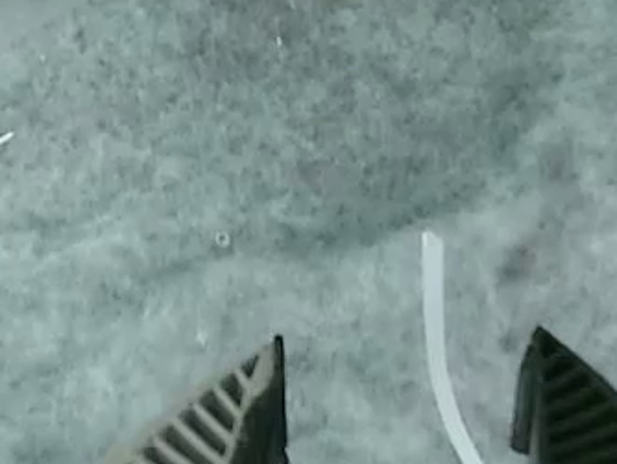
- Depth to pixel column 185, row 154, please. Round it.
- 15 cm
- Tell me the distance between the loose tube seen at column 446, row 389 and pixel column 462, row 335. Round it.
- 1 cm
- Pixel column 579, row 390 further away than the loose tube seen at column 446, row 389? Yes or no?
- No
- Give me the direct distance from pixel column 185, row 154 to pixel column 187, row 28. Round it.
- 2 cm
